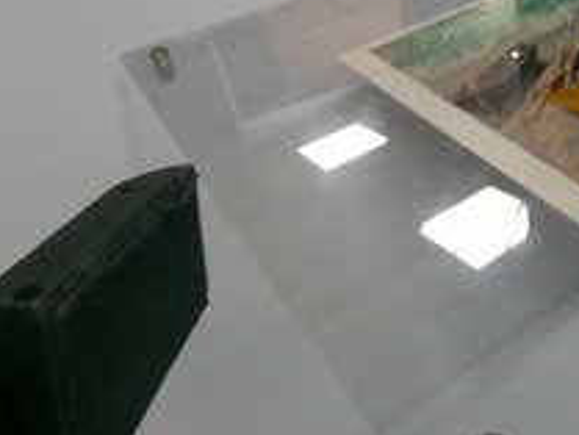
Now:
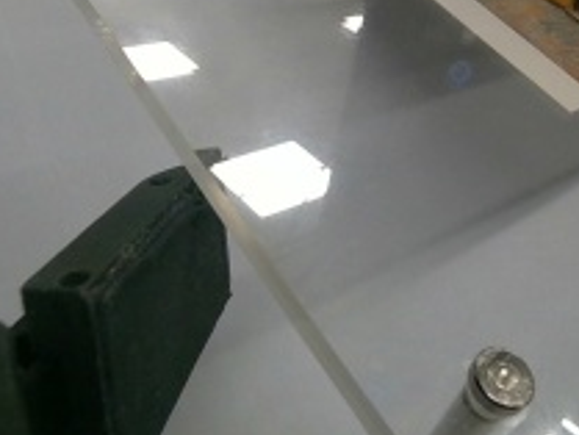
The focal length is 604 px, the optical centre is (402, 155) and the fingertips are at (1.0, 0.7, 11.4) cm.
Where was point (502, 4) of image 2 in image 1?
[532, 135]
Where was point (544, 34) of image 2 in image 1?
[567, 153]
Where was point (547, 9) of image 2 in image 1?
[573, 125]
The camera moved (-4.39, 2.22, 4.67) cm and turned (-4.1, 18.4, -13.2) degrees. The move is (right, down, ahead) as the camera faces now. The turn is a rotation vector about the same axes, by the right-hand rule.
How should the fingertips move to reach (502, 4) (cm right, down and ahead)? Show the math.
In image 1: (532, 135)
Lens distortion: small
Without the rotation = (532, 135) rotated by (4.1, -18.4, 13.2) degrees = (344, 100)
Disparity in x = 344 - 502 = -158 px
Pixels from centre = 344 - 402 = -58 px
Depth = (focal length * move right - pixels from centre * move ahead) / disparity = (604 * (-4.39) - (-58) * 4.67) / (-158) = (-2651.56 - (-270.86)) / (-158) = -2380.7 / (-158) = 15.1 cm
Right of the camera = (x - centre x) * depth / focal length = (502 - 402) * 15.1 / 604 = 2.5 cm
Down from the camera = (y - centre y) * depth / focal length = (4 - 155) * 15.1 / 604 = -3.8 cm
Offset = (right, down, depth) - fingertips = (2.5, -3.8, 15.1) - (1.0, 0.7, 11.4) = (1.5, -4.5, 3.7) cm
Between the fingers? no
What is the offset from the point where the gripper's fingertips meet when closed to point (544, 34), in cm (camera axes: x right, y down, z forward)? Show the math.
In image 1: (567, 153)
Lens distortion: small
Without the rotation = (567, 153) rotated by (4.1, -18.4, 13.2) degrees = (372, 125)
Disparity in x = 372 - 544 = -172 px
Pixels from centre = 372 - 402 = -30 px
Depth = (focal length * move right - pixels from centre * move ahead) / disparity = (604 * (-4.39) - (-30) * 4.67) / (-172) = (-2651.56 - (-140.1)) / (-172) = -2511.46 / (-172) = 14.6 cm
Right of the camera = (x - centre x) * depth / focal length = (544 - 402) * 14.6 / 604 = 3.4 cm
Down from the camera = (y - centre y) * depth / focal length = (34 - 155) * 14.6 / 604 = -2.9 cm
Offset = (right, down, depth) - fingertips = (3.4, -2.9, 14.6) - (1.0, 0.7, 11.4) = (2.4, -3.6, 3.2) cm
Between the fingers? no
